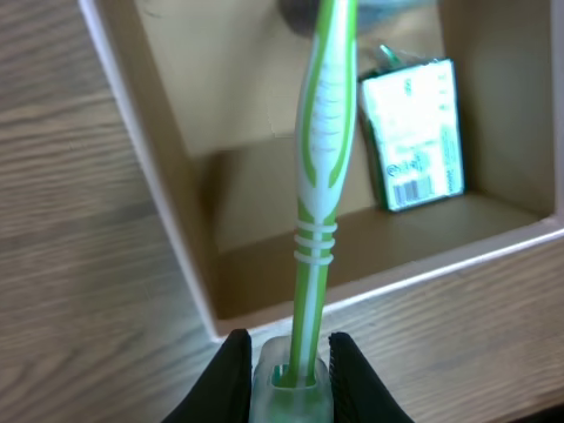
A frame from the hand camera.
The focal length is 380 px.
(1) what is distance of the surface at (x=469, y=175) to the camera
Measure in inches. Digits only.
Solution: 10.3
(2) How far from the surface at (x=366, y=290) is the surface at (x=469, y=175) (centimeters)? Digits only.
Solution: 13.6
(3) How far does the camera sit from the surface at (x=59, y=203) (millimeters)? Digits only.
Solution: 246
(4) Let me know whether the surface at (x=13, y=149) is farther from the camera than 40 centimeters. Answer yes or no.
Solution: no
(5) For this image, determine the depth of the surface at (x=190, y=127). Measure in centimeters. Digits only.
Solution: 24.2
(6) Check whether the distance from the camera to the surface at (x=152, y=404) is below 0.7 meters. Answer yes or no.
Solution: yes
